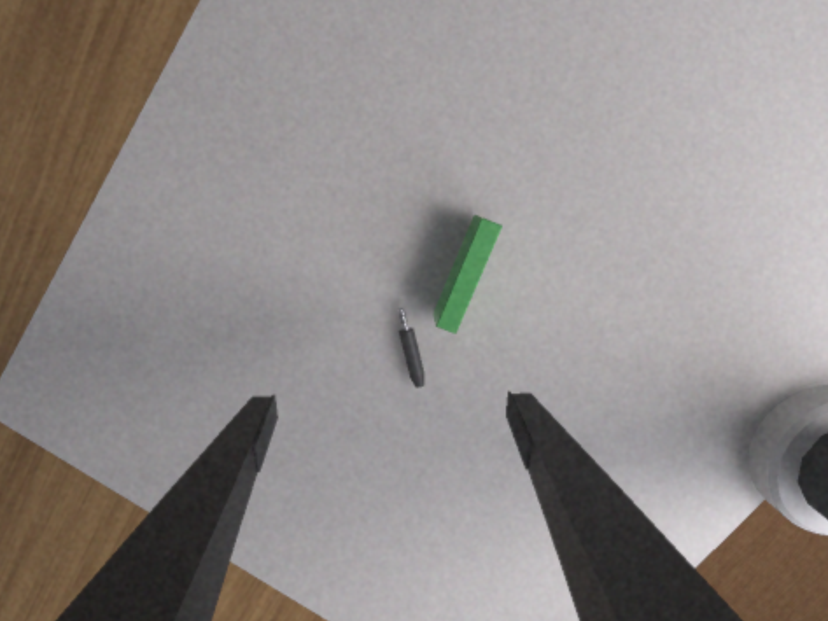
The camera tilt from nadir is 15 degrees.
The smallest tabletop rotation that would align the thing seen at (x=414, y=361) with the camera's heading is 11 degrees.
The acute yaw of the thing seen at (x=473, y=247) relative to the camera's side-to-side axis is 69 degrees.
